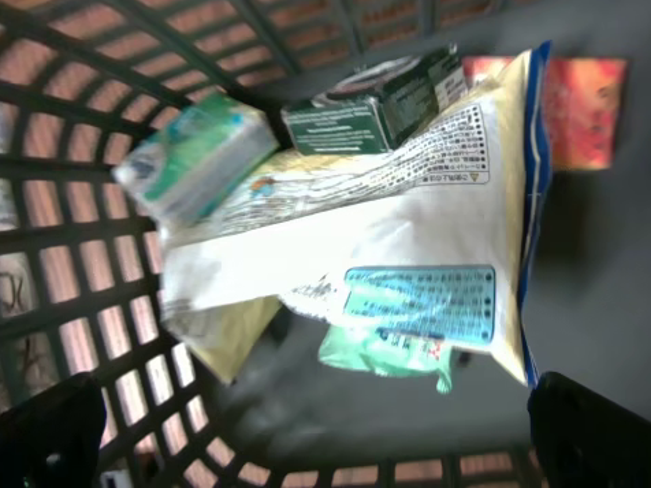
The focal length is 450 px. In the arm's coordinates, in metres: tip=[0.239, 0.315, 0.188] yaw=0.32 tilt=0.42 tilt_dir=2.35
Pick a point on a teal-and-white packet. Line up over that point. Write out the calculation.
Teal-and-white packet: at (193, 160)
Where the gripper would land: (366, 277)
Gap right in the picture ≈ -0.083 m
Gap up in the picture ≈ 0.062 m
Picture right, in the arm's axes = (cos(yaw), sin(yaw)) = (cos(0.32), sin(0.32)) = (0.949, 0.315)
Picture up, in the arm's axes = (-sin(yaw), cos(yaw)) = (-0.315, 0.949)
Move = gap right × picture right + gap up × picture up = -0.083 × (0.949, 0.315) + 0.062 × (-0.315, 0.949) = (-0.098, 0.033) m
New position = tip + move = (0.239, 0.315) + (-0.098, 0.033) = (0.141, 0.348) m
Length of the move = √((-0.098)² + 0.033²) = 0.103 m
Lined up before the move (within 0.02 m)? 0.103 ≥ 0.02, so no
